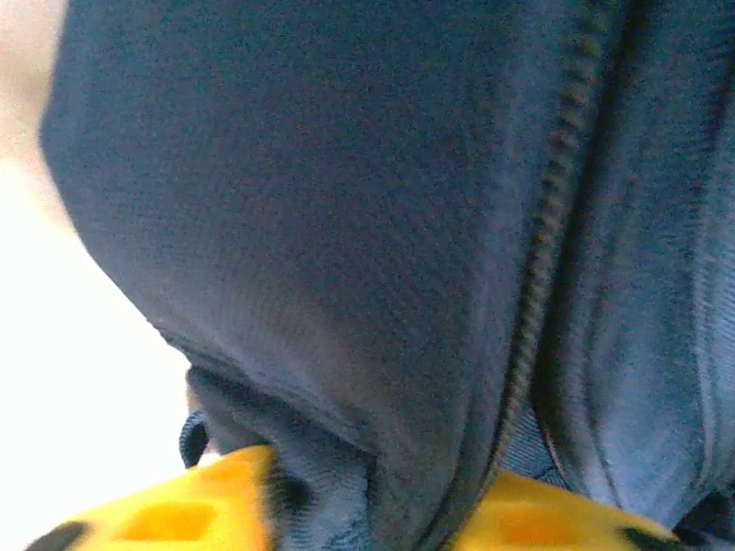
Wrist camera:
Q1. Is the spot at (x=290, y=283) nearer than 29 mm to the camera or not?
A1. no

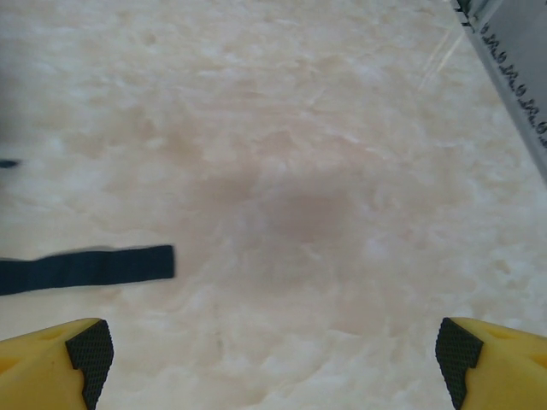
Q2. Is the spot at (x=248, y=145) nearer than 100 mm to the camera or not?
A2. no

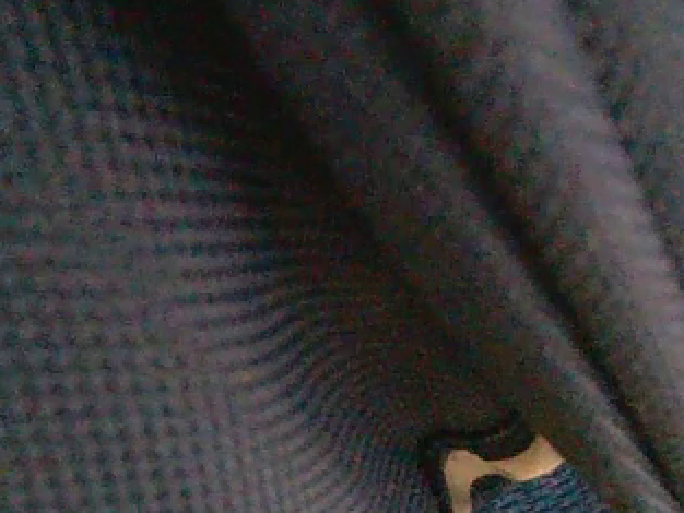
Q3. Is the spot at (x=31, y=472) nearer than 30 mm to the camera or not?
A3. no

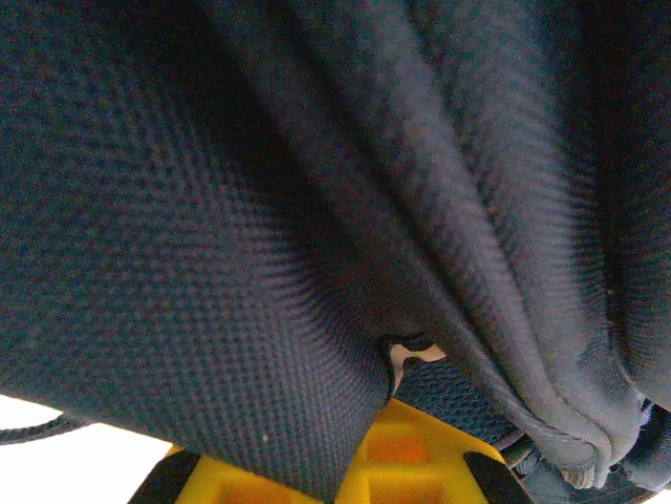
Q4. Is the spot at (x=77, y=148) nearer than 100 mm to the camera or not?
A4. yes

